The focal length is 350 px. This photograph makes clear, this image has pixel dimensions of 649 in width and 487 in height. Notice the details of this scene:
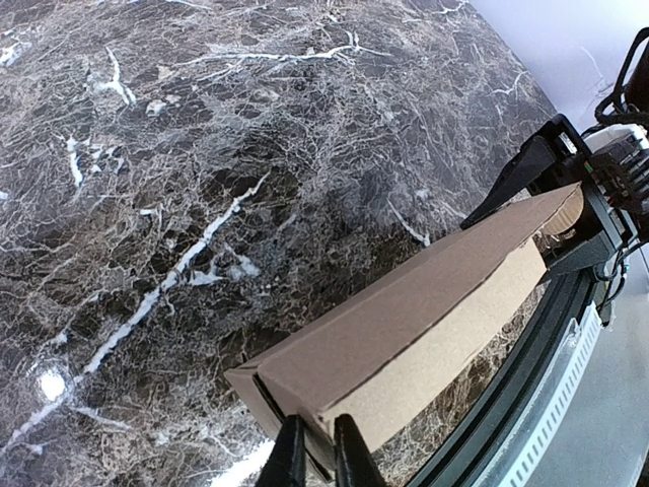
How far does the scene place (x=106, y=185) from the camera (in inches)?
7.64

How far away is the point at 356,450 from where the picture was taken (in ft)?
0.23

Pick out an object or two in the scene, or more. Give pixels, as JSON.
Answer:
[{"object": "paper box", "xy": [426, 315]}]

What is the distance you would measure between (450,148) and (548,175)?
0.421ft

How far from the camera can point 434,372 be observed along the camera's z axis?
12.4cm

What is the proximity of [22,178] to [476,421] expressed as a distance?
387mm

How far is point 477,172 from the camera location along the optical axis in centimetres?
33.1

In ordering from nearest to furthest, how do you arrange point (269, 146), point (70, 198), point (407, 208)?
1. point (70, 198)
2. point (269, 146)
3. point (407, 208)

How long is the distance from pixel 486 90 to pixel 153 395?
49.1 cm

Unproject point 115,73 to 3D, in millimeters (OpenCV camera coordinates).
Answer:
(-155, -132, 215)

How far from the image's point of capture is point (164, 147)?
0.22 m

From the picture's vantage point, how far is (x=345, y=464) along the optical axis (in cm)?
6.6

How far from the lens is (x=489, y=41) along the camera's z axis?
47.0cm

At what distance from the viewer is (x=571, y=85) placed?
0.49 metres

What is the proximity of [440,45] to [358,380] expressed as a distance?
453 millimetres

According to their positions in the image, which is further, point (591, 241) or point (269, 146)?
point (269, 146)

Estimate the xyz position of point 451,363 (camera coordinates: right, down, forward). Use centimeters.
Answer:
(5.5, 4.8, 12.9)

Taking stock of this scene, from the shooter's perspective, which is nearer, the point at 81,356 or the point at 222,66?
the point at 81,356
